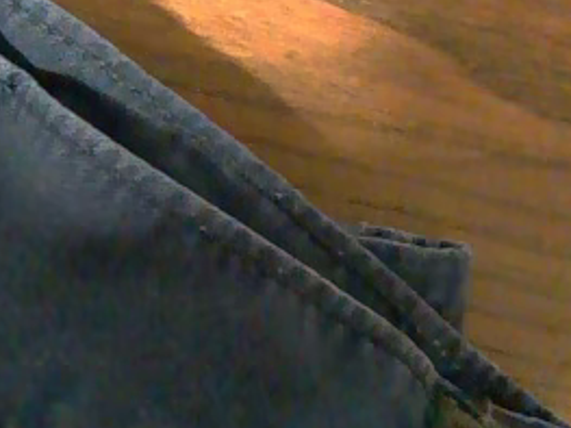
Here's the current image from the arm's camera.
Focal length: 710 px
* **camera depth of the seamed waistband near 85,200:** 9.6 cm
* **pixel 378,129 depth (from camera):** 11.3 cm
* **pixel 57,424 range from camera:** 9.5 cm
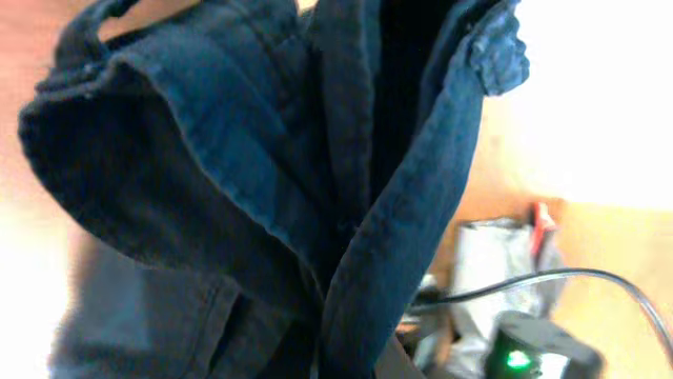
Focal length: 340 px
* **camera depth of pixel 383,357:** 6.2 cm
* **pixel 56,279 depth (from camera):** 21.5 cm
* **pixel 12,166 range from camera:** 19.5 cm
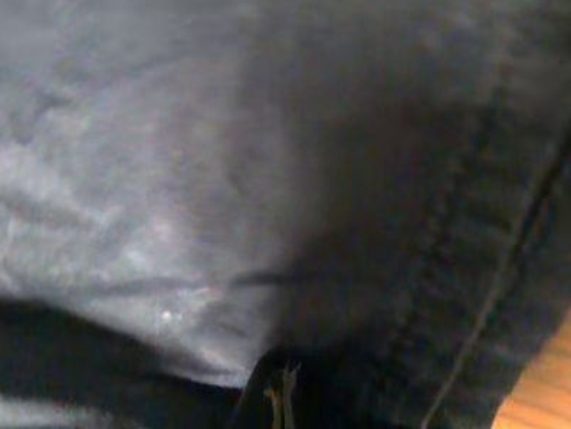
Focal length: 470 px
* **camera depth of the stitched hem near 499,256:** 8.4 cm
* **pixel 527,216 depth (from camera):** 8.1 cm
* **pixel 5,100 range from camera:** 9.5 cm
